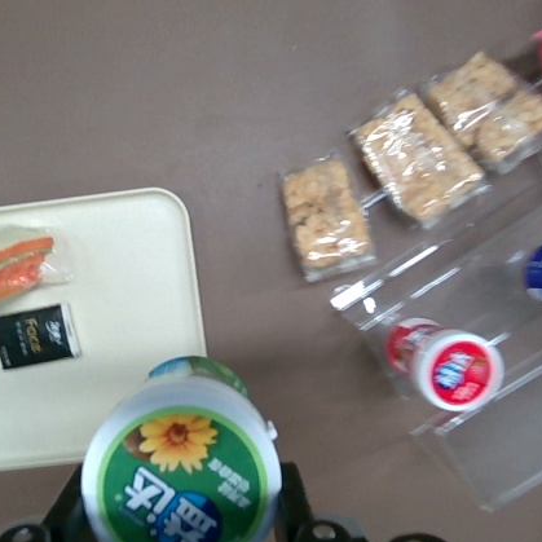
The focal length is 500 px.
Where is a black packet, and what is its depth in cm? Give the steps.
Location: (36, 335)
Edges: (30, 309), (40, 363)
Span in the image = sqrt((40 - 30)**2 + (363 - 309)**2) = 55 px
Actual span ~ 5.3 cm
Depth = focal length * actual span / span in the image = 500 * 5.3 / 55 = 48.2 cm
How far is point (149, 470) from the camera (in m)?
0.13
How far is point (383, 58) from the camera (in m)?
0.47
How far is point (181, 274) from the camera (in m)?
0.50
